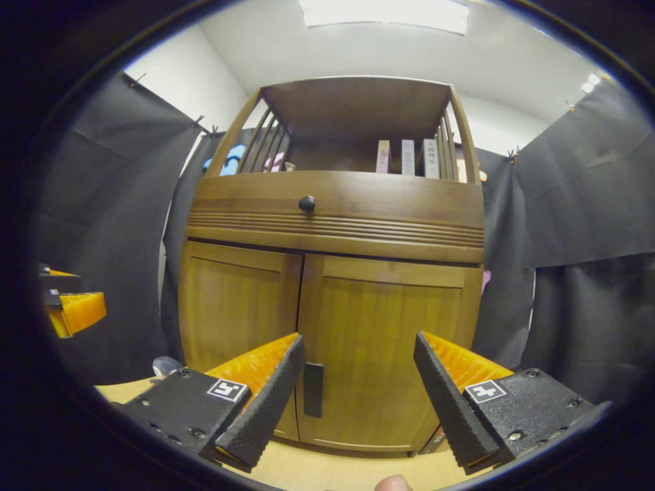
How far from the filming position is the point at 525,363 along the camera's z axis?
0.591 m

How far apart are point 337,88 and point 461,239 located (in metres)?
0.623

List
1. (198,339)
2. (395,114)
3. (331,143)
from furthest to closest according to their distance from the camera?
(331,143)
(395,114)
(198,339)

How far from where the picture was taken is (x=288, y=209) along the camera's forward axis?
349mm

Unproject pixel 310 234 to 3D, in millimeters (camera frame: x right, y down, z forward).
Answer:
(-25, -18, 329)

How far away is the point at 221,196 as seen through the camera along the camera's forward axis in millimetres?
386

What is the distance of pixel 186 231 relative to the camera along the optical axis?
37.9 cm

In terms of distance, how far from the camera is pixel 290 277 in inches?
12.55

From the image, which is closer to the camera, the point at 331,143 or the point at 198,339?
the point at 198,339

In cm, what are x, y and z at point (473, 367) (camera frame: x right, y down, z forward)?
(6.8, 6.8, 7.2)

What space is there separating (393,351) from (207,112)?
1.866 metres

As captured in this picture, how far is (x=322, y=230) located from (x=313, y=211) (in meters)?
0.039

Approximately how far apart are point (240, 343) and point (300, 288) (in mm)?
161

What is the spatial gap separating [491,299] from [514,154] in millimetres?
992

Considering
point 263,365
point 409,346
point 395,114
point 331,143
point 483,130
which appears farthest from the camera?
point 483,130

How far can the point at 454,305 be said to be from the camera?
26.4 cm

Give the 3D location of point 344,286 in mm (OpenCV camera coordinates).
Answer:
(23, 66, 306)

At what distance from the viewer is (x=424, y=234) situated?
0.958ft

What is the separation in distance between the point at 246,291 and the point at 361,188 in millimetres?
260

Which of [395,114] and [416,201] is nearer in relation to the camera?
[416,201]

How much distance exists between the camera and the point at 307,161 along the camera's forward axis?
31.03 inches

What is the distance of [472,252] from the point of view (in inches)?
10.62

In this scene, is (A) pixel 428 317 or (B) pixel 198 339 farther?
(B) pixel 198 339
